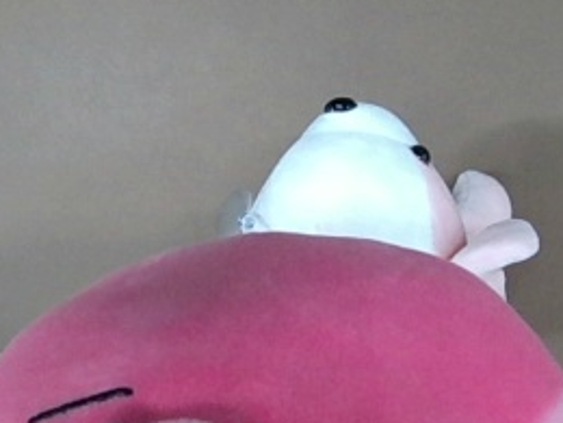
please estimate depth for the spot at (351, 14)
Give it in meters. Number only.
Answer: 0.533
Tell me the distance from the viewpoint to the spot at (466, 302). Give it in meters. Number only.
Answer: 0.202
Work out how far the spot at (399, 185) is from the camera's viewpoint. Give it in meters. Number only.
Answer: 0.380
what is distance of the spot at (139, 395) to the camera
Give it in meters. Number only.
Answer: 0.173
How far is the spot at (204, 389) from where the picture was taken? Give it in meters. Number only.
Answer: 0.172
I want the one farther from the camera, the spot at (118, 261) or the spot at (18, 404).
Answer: spot at (118, 261)
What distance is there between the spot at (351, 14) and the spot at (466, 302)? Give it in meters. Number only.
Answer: 0.359
